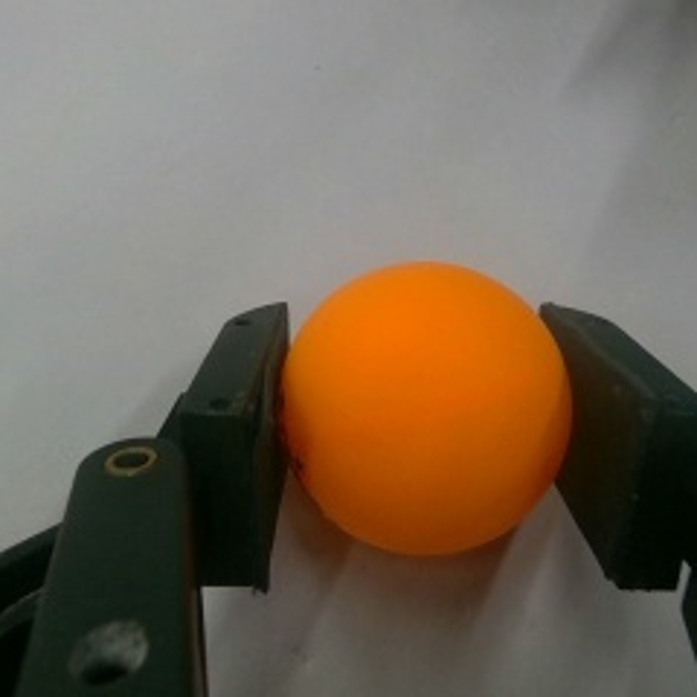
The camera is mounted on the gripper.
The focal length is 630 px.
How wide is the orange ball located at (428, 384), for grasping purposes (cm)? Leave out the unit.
3
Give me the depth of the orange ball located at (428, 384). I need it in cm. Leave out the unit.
6
